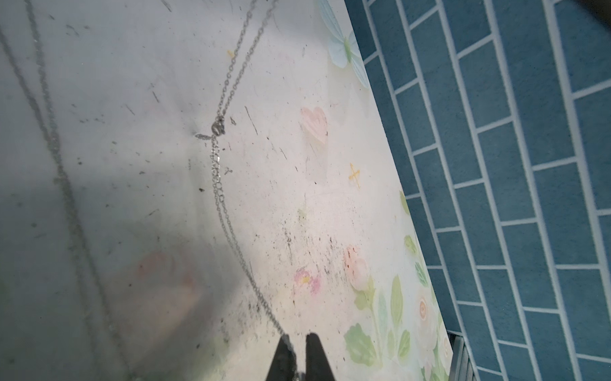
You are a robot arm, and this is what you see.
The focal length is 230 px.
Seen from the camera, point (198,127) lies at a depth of 13 cm.
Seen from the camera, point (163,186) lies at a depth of 11 cm.
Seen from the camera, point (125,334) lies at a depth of 8 cm.
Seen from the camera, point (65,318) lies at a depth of 7 cm.
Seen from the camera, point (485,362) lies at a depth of 38 cm.
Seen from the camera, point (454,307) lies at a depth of 39 cm.
